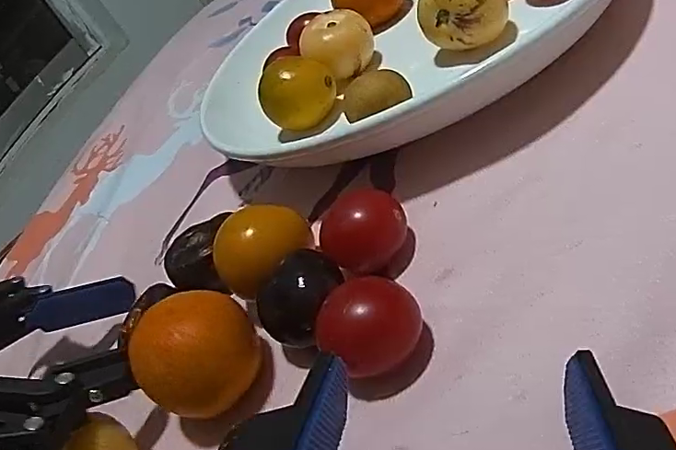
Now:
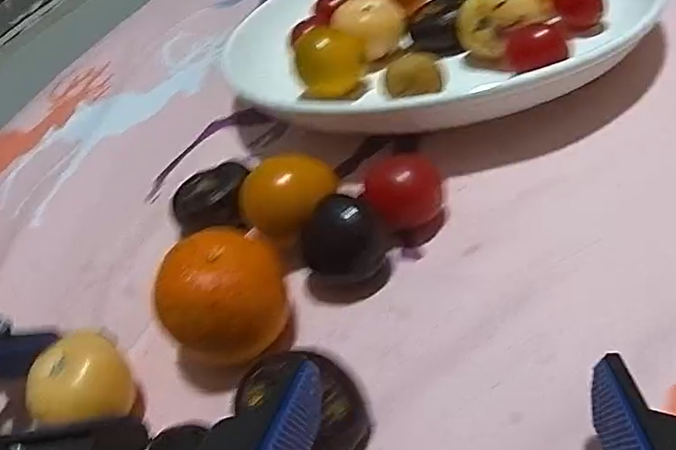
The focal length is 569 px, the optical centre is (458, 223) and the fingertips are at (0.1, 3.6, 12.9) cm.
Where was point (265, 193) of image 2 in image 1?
[234, 249]
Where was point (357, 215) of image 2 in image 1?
[309, 275]
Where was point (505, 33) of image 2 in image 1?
[468, 20]
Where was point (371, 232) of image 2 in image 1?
[330, 279]
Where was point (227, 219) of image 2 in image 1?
[209, 277]
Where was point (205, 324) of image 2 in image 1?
[190, 382]
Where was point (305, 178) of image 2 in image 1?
[267, 231]
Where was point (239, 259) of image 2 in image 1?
[214, 317]
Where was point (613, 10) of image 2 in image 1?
out of view
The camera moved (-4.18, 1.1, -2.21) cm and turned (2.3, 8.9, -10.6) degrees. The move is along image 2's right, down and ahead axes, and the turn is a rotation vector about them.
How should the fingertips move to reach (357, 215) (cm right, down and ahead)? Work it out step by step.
Same point in image 1: (309, 275)
Lens distortion: small
With the camera's turn undone = (309, 275) rotated by (-2.3, -8.9, 10.6) degrees = (200, 263)
Shift in x = 200 − 357 = -157 px
Pixels from centre = 200 − 458 = -258 px
Depth = (focal length × move right − pixels from centre × move ahead) ÷ shift = (569 × (-4.18) − (-258) × (-2.21)) ÷ (-157) = (-2378.42 − 570.18) ÷ (-157) = -2948.6 ÷ (-157) = 18.8 cm
Right of the camera = (x − centre x) × depth ÷ focal length = (357 − 458) × 18.8 ÷ 569 = -3.3 cm
Down from the camera = (y − centre y) × depth ÷ focal length = (215 − 223) × 18.8 ÷ 569 = -0.3 cm
From the fingertips = (right, down, depth) − fingertips = (-3.3, -0.3, 18.8) − (0.1, 3.6, 12.9) = (-3.4, -3.9, 5.9) cm
Would closing now pinch that exact spot? no
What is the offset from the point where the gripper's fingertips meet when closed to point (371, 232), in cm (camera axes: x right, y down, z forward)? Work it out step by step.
Same point in image 1: (330, 279)
Lens distortion: small
With the camera's turn undone = (330, 279) rotated by (-2.3, -8.9, 10.6) degrees = (222, 271)
Shift in x = 222 − 371 = -149 px
Pixels from centre = 222 − 458 = -236 px
Depth = (focal length × move right − pixels from centre × move ahead) ÷ shift = (569 × (-4.18) − (-236) × (-2.21)) ÷ (-149) = (-2378.42 − 521.56) ÷ (-149) = -2899.98 ÷ (-149) = 19.5 cm
Right of the camera = (x − centre x) × depth ÷ focal length = (371 − 458) × 19.5 ÷ 569 = -3.0 cm
Down from the camera = (y − centre y) × depth ÷ focal length = (232 − 223) × 19.5 ÷ 569 = 0.3 cm
From the fingertips = (right, down, depth) − fingertips = (-3.0, 0.3, 19.5) − (0.1, 3.6, 12.9) = (-3.1, -3.3, 6.6) cm
Would closing now pinch that exact spot? no
